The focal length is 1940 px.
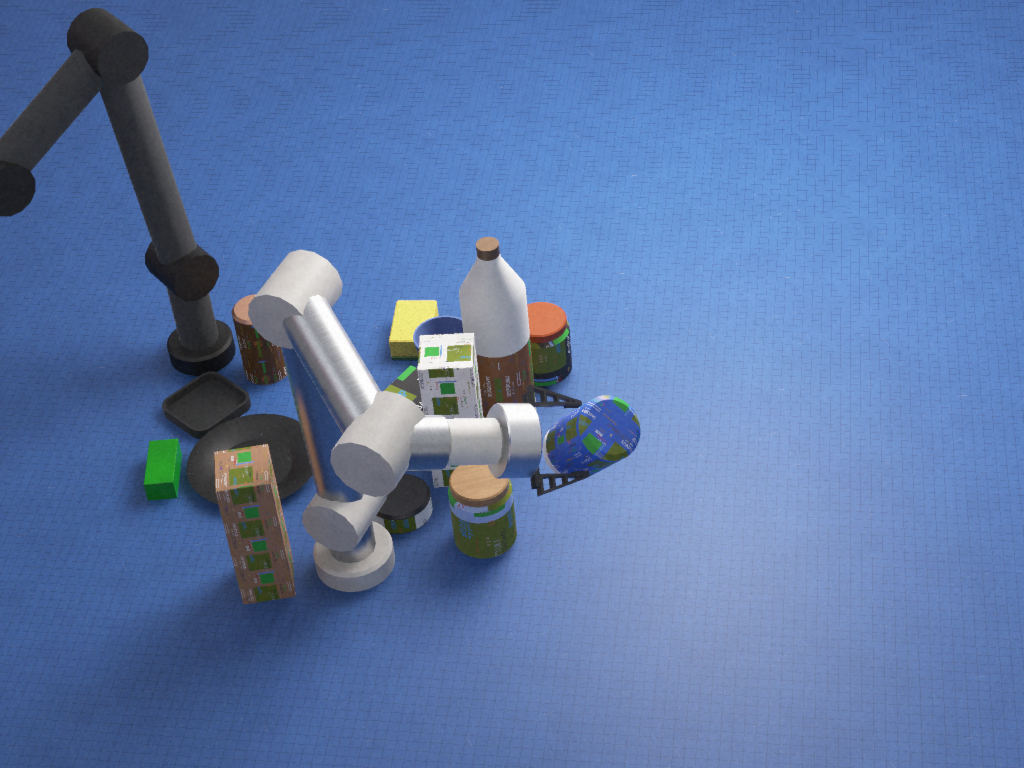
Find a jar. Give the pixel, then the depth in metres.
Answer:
(481, 512), 2.443 metres

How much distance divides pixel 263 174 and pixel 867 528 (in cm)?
121.9

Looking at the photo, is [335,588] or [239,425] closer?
[335,588]

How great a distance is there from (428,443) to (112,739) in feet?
1.93

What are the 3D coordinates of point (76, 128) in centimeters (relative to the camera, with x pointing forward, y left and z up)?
(331.6, 74.4, 43.7)

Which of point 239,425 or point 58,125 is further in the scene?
point 239,425

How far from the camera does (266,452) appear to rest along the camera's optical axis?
2.38 meters

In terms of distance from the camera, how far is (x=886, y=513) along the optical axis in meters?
2.52

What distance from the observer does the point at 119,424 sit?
275.0 centimetres

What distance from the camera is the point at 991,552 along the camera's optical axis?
2452 mm

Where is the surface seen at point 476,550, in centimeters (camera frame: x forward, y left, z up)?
(249.1, 4.6, -21.4)

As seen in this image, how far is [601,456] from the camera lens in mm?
2123

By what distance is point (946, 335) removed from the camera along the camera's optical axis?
2.76m

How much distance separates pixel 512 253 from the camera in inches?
117.07

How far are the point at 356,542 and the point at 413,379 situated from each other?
12.91 inches

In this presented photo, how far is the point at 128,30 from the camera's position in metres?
2.44

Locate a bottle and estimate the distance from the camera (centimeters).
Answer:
(497,326), 252.7 centimeters

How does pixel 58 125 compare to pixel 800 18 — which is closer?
pixel 58 125

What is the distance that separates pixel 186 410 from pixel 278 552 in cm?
41.2
